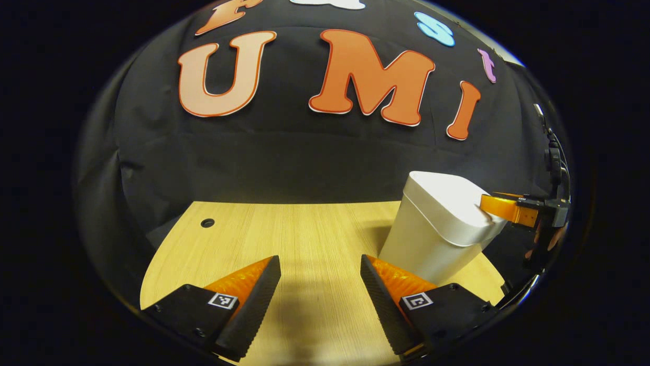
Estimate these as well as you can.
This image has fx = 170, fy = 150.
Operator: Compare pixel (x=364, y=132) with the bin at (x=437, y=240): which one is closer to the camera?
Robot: Checking pixel (x=364, y=132) against the bin at (x=437, y=240), the one with less depth is the bin at (x=437, y=240).
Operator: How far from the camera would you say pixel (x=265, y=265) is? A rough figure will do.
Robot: Pixel (x=265, y=265) lies at roughly 0.12 m from the camera.
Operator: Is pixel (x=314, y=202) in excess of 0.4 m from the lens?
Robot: yes
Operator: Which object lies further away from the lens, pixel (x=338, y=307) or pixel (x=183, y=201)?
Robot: When pixel (x=338, y=307) and pixel (x=183, y=201) are compared by camera distance, the farther is pixel (x=183, y=201).
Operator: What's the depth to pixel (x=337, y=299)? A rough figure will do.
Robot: The range from the camera to pixel (x=337, y=299) is 0.29 m.
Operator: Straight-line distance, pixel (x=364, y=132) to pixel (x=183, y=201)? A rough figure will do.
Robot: Pixel (x=364, y=132) and pixel (x=183, y=201) sit about 0.73 m from each other.
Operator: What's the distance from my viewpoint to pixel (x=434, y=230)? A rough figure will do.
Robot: Measured from the camera, pixel (x=434, y=230) is 0.21 m away.
